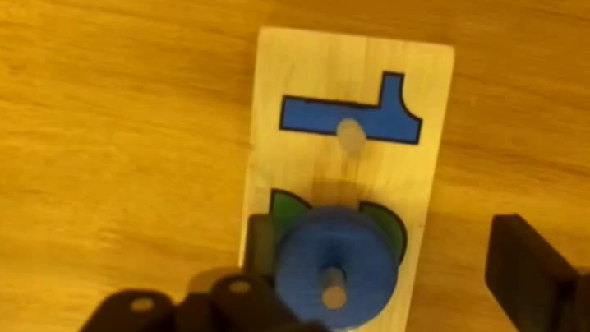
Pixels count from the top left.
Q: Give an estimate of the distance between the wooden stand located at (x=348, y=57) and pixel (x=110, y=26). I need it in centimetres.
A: Estimated: 6.9 cm.
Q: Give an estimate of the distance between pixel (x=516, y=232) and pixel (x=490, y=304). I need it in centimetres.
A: Estimated: 5.4 cm.
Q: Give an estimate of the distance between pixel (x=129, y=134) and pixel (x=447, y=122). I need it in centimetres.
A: Estimated: 9.6 cm.
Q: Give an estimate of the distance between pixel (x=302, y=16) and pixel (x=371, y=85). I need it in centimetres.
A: Estimated: 2.8 cm.
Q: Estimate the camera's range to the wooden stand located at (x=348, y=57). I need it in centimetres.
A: Approximately 17.2 cm.
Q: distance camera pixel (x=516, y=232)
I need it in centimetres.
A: Maybe 15.4 cm.
